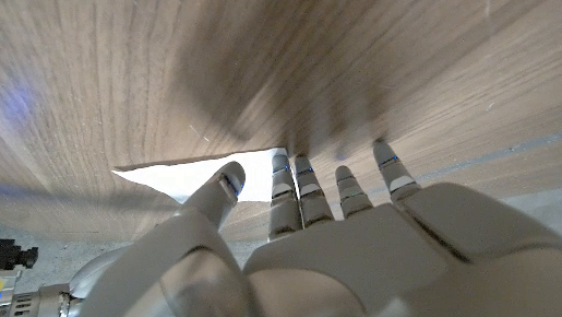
checking depth order, the towel @ x=168, y=178 or the spot at pixel x=393, y=134 nearer the camera? -> the spot at pixel x=393, y=134
checking depth order, the spot at pixel x=268, y=70 or the spot at pixel x=253, y=212 nearer the camera? -> the spot at pixel x=268, y=70
checking depth order, the spot at pixel x=414, y=36 or the spot at pixel x=33, y=253 nearer the camera? -> the spot at pixel x=414, y=36
checking depth order, the spot at pixel x=248, y=151 or the spot at pixel x=75, y=118 nearer the camera? -> the spot at pixel x=75, y=118
